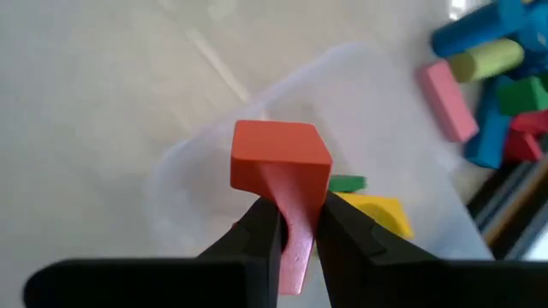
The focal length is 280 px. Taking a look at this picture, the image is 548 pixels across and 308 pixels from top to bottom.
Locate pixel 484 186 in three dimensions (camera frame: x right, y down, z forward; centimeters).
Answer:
(21.2, 3.2, 27.8)

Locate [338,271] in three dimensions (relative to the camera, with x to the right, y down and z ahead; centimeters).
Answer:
(1.9, 3.3, 8.0)

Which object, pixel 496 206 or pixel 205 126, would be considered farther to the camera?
pixel 496 206

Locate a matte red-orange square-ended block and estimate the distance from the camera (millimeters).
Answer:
(282, 162), 82 millimeters

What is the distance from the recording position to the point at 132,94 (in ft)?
0.616

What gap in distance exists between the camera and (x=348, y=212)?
8.0 cm

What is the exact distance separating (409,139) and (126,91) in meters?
0.235

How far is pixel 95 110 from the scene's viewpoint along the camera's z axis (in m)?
0.181

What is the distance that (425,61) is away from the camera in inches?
10.34

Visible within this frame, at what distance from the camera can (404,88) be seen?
254mm

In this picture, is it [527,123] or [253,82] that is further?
[527,123]

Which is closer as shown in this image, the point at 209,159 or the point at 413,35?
the point at 209,159

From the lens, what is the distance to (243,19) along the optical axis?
212 millimetres

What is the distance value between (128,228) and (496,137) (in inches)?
13.00

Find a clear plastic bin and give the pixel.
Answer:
[215,172]

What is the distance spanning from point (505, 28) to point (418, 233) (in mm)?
181

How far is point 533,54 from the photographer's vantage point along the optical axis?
0.877 ft

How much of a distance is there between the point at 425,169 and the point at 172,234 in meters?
0.225

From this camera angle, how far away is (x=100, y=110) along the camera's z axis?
182 mm
